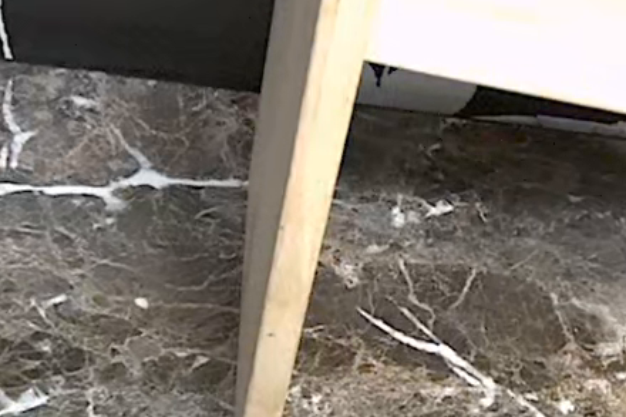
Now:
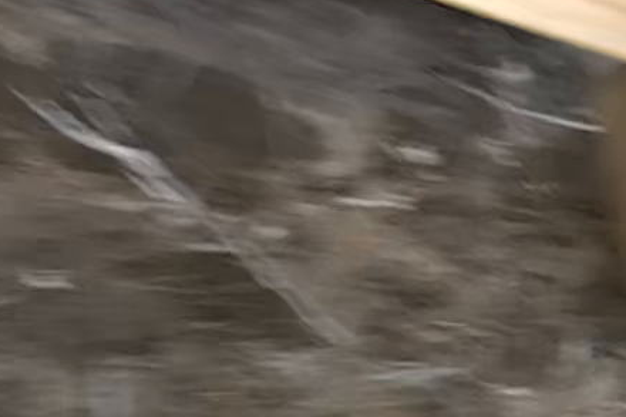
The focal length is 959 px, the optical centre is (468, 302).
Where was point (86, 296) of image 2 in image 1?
out of view
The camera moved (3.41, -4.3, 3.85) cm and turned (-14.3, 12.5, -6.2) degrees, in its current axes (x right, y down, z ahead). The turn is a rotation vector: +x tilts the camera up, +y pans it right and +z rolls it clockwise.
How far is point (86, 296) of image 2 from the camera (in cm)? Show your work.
Match in image 1: out of view, so can't triangulate
Depth ≈ 38.0 cm
